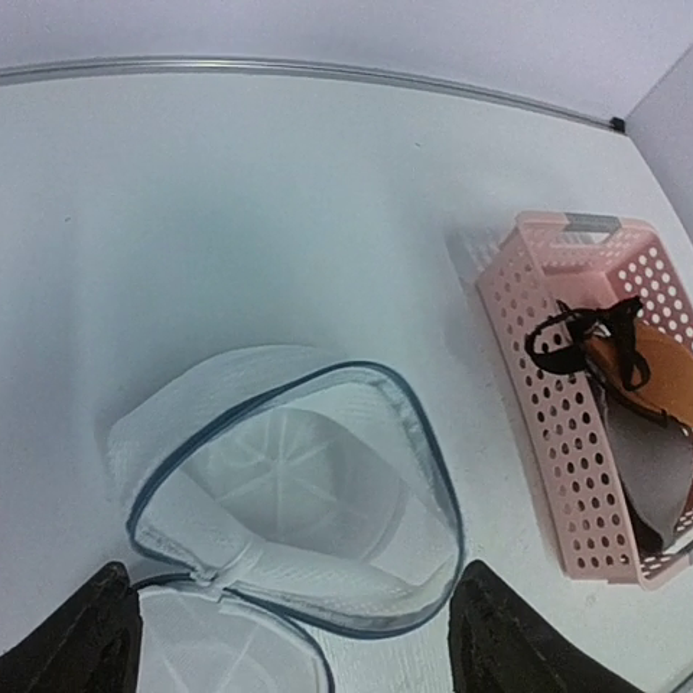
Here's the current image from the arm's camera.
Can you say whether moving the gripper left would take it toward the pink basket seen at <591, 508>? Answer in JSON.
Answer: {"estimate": false}
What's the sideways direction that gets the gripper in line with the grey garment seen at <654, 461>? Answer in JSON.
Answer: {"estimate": "right"}
